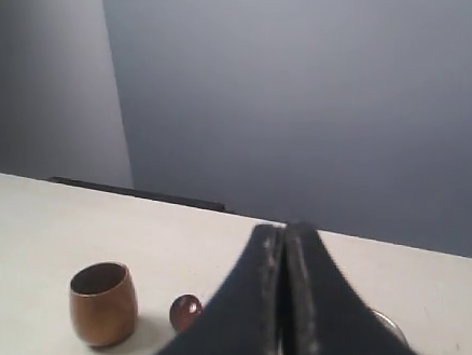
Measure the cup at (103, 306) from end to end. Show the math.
Real span ≈ 9.8 cm
Opposite edges: (95, 265), (111, 346)
Span in the image = √((111 − 95)² + (346 − 265)²) = 83 px
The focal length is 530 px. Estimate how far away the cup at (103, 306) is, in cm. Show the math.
Distance = focal length × real span / span in the image = 530 × 9.8 / 83 = 62.6 cm
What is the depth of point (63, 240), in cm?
86.7
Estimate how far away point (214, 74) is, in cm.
120.4
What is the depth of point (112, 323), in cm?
60.6
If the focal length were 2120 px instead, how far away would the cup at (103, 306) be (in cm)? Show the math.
Distance = focal length × real span / span in the image = 2120 × 9.8 / 83 = 250.3 cm
